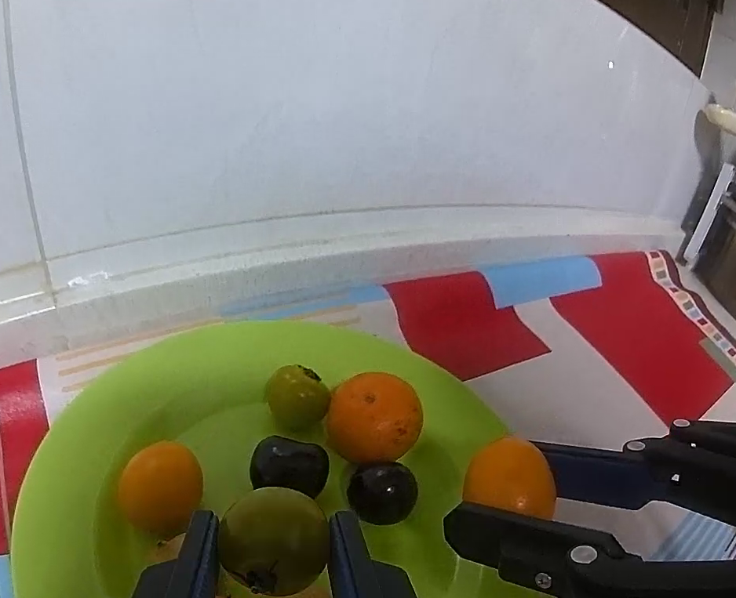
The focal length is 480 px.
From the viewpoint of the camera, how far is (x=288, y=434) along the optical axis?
205mm

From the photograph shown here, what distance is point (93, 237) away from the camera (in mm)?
203

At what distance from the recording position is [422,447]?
212 mm

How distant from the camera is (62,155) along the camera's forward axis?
0.173 metres

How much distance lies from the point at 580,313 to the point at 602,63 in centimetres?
20.3

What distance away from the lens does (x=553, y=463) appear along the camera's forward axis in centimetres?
14.5

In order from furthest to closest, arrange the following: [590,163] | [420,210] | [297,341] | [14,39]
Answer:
[590,163] → [420,210] → [297,341] → [14,39]

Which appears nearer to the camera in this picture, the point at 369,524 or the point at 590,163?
the point at 369,524

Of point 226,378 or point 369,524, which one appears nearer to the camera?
point 369,524

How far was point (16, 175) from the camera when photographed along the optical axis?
164 mm

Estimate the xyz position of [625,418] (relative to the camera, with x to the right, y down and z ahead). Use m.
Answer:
(0.173, 0.067, 0.279)

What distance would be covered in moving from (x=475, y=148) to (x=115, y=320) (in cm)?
24.1

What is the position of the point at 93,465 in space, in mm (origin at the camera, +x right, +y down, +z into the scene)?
(-107, 63, 158)

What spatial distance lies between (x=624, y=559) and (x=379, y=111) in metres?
0.233

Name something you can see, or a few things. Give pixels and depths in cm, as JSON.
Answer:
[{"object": "lime-green plate", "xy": [91, 451], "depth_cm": 16.3}, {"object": "green fruit", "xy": [274, 538], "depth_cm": 9.4}]

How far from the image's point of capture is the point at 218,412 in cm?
20.4

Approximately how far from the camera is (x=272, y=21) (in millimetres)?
193

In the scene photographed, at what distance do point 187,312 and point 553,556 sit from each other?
205mm
